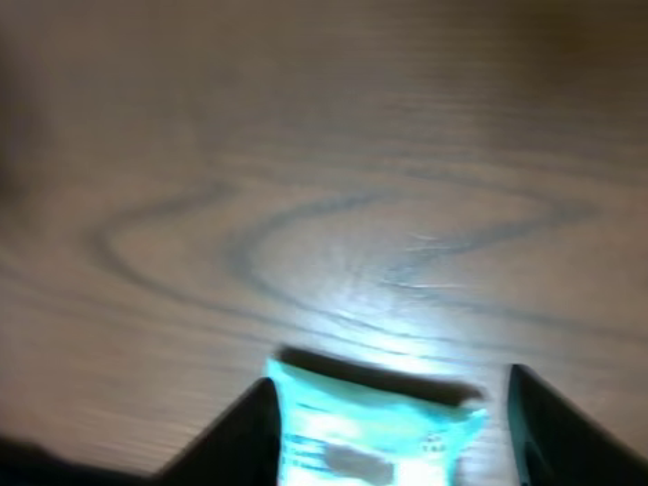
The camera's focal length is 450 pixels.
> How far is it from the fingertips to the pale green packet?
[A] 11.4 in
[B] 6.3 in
[B]
